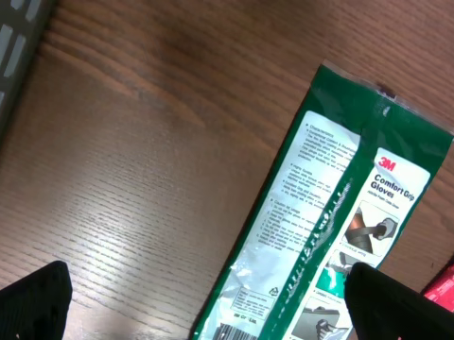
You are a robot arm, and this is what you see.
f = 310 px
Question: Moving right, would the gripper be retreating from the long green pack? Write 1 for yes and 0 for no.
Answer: 0

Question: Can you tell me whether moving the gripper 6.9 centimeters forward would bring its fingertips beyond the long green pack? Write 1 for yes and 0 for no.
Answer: 0

